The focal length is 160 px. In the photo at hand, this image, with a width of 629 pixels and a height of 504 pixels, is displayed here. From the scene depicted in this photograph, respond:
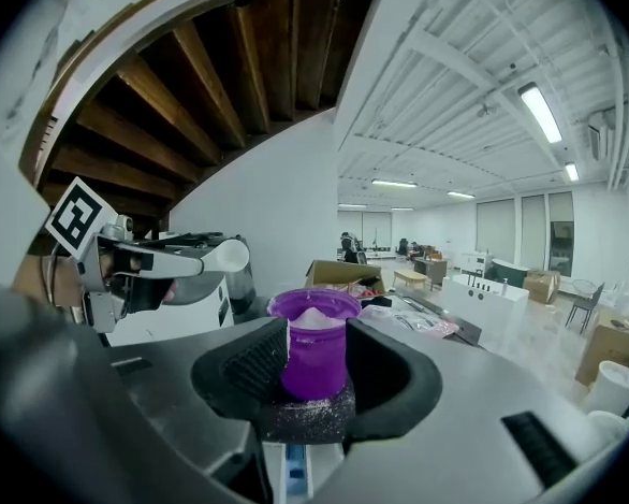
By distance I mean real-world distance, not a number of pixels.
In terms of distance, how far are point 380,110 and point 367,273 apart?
187.0 centimetres

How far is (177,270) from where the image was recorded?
0.16 metres

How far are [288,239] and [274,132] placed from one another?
1052mm

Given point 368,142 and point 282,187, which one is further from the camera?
point 368,142

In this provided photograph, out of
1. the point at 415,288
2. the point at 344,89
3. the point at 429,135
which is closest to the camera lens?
the point at 344,89

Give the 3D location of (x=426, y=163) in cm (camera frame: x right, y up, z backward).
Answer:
(208.5, 159.4, -240.1)

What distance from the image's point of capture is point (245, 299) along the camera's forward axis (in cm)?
111.1

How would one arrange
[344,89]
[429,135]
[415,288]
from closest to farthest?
[344,89], [429,135], [415,288]

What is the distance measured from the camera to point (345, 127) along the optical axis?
5.120 feet

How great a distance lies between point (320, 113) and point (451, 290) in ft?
11.07

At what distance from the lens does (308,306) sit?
36.5 cm

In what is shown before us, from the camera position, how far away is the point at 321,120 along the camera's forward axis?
1.40 metres

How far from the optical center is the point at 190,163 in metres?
1.11

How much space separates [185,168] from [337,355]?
1.65m

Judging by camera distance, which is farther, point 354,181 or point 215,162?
point 354,181

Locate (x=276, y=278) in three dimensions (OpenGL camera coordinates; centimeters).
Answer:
(-38.0, -27.1, -160.0)

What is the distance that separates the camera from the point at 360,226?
446.3 centimetres

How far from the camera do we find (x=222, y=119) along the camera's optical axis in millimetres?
843

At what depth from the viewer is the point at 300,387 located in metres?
0.24

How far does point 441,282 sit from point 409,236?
183.7cm

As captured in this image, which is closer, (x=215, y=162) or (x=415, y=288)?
(x=215, y=162)

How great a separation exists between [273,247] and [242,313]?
0.69m

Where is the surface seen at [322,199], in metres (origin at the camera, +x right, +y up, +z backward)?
(0.080, 0.524, -1.563)
